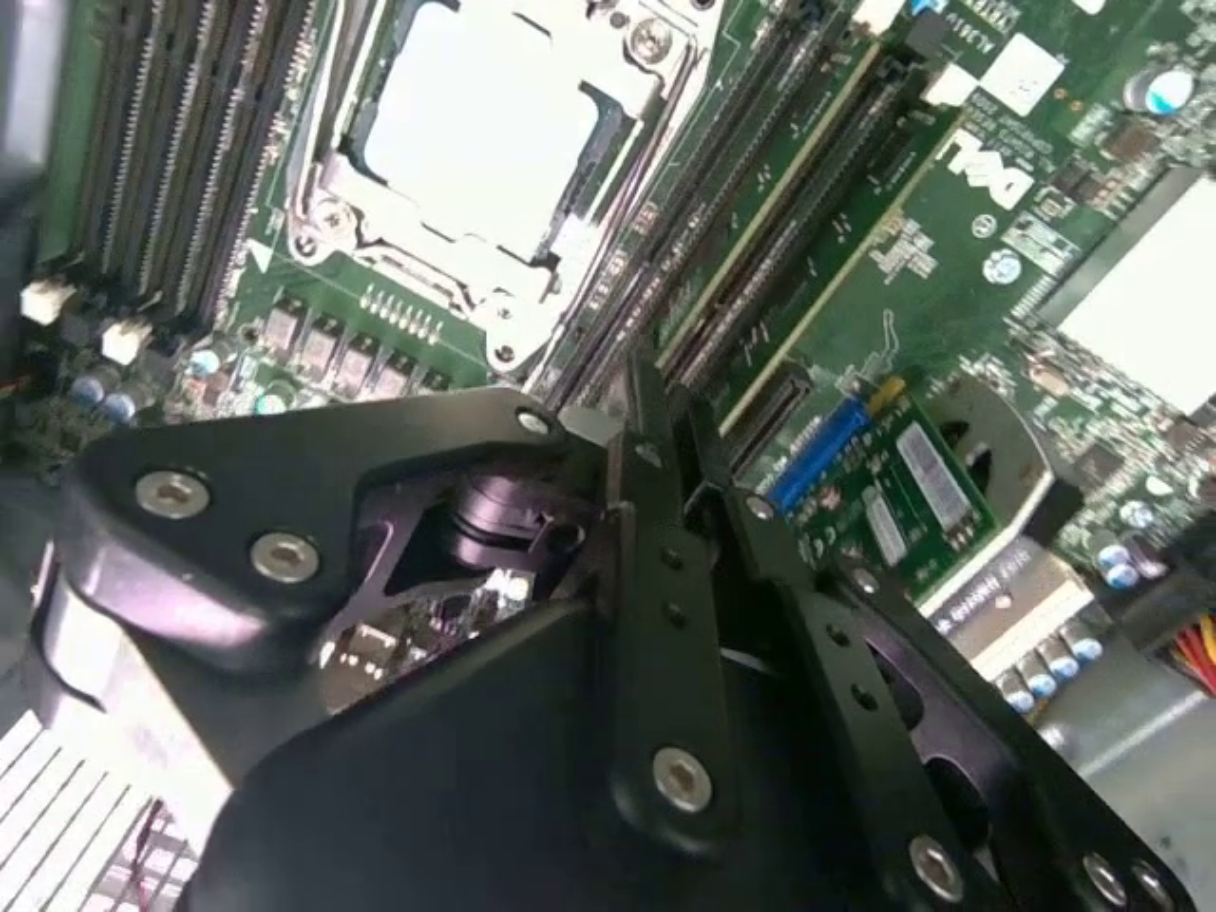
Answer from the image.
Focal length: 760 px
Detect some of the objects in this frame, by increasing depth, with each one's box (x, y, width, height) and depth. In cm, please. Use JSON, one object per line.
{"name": "cylindrical capacitor", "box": [1123, 65, 74, 51], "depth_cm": 15.0}
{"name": "small green circuit board", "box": [790, 393, 208, 209], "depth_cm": 16.3}
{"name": "black RAM slot", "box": [116, 0, 87, 294], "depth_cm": 16.4}
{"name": "black RAM slot", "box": [669, 66, 254, 324], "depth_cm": 16.5}
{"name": "black RAM slot", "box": [74, 0, 78, 270], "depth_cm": 16.6}
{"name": "green motherboard", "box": [17, 0, 1199, 600], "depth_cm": 17.2}
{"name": "black RAM slot", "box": [150, 0, 114, 323], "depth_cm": 17.5}
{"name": "black RAM slot", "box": [184, 0, 130, 327], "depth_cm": 18.1}
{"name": "black RAM slot", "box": [724, 361, 89, 118], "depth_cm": 19.0}
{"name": "cylindrical capacitor", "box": [188, 338, 50, 40], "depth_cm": 19.9}
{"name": "cylindrical capacitor", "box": [253, 380, 43, 36], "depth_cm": 20.5}
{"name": "cylindrical capacitor", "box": [68, 365, 54, 43], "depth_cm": 20.5}
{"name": "cylindrical capacitor", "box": [101, 384, 55, 42], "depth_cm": 20.7}
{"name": "cylindrical capacitor", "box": [1058, 619, 46, 44], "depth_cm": 22.9}
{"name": "cylindrical capacitor", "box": [1037, 636, 44, 44], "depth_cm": 23.3}
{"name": "cylindrical capacitor", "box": [1016, 652, 40, 47], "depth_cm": 23.6}
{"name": "cylindrical capacitor", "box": [996, 671, 40, 43], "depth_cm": 24.1}

